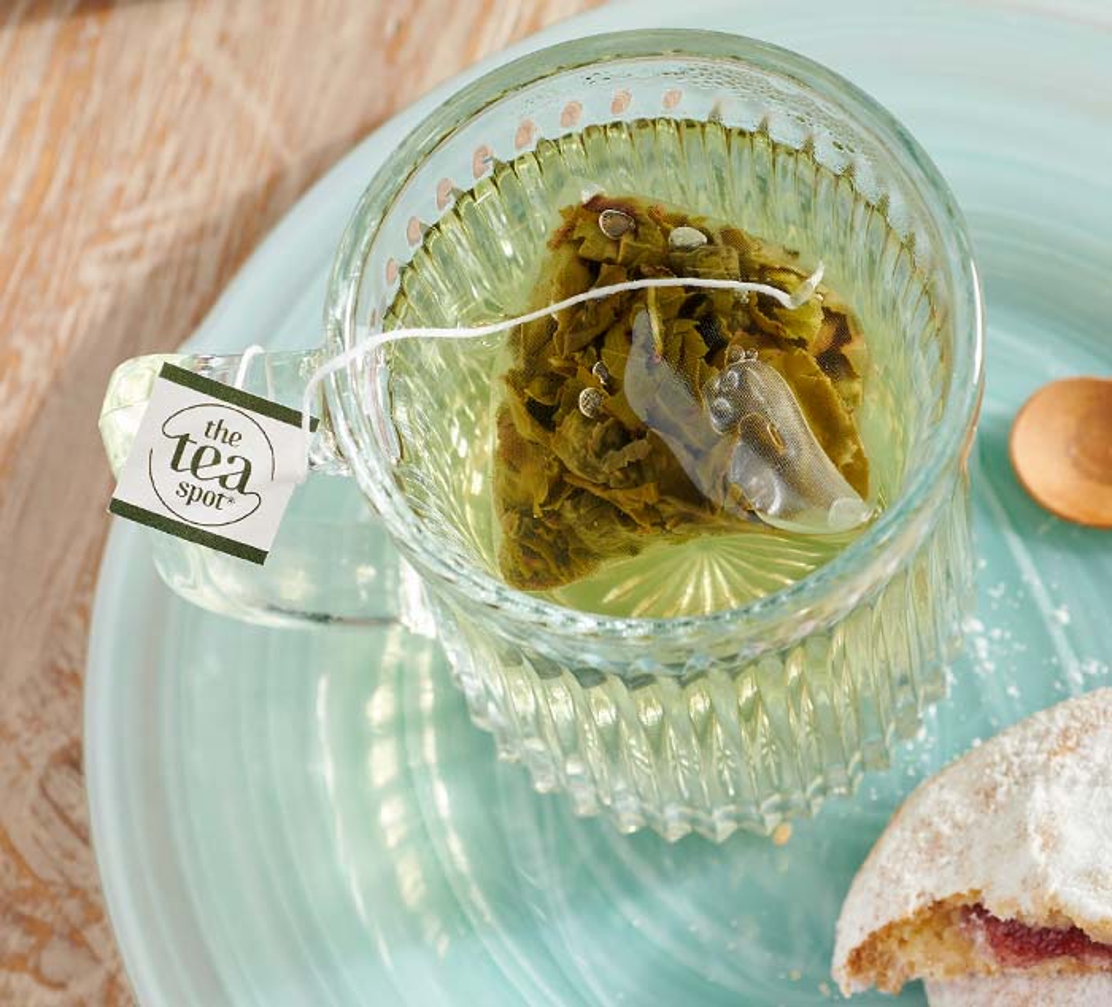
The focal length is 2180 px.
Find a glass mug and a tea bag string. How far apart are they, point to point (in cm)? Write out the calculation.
Glass mug: pixel (610, 672), depth ≈ 27.2 cm
Tea bag string: pixel (526, 320), depth ≈ 29.0 cm
Gap across the image ≈ 4.7 cm
Depth gap = 29.0 - 27.2 = 1.8 cm
Total distance = √(gap across the image² + depth gap²) = √(4.7² + 1.8²) = 5.0 cm
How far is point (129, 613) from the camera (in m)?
0.35
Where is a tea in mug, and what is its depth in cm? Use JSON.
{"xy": [642, 377], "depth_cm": 29.0}
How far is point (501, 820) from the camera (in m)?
0.33
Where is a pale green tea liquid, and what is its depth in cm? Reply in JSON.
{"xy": [505, 277], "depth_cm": 30.9}
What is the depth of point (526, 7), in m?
0.39
